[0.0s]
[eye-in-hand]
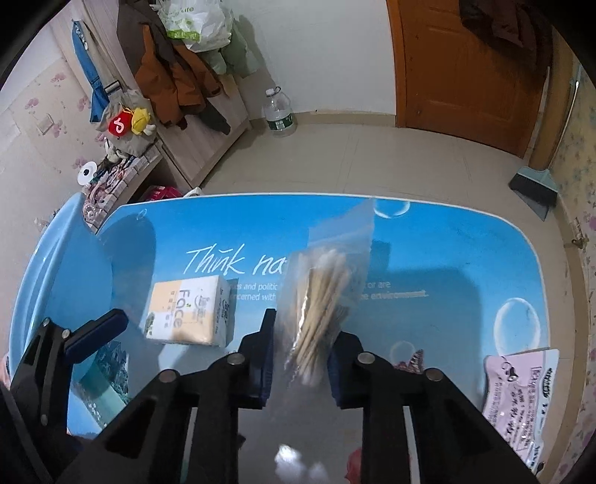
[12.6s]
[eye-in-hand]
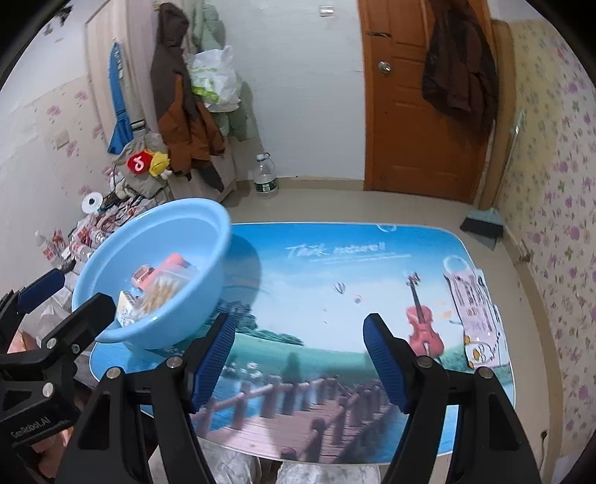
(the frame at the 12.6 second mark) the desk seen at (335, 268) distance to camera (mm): 322
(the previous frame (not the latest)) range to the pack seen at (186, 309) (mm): 135
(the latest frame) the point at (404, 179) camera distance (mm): 1430
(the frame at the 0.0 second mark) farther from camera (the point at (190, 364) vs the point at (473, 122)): point at (473, 122)
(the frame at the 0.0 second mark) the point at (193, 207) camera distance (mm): 231
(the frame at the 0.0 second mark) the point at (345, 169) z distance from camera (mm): 1022
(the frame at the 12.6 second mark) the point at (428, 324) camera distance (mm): 235
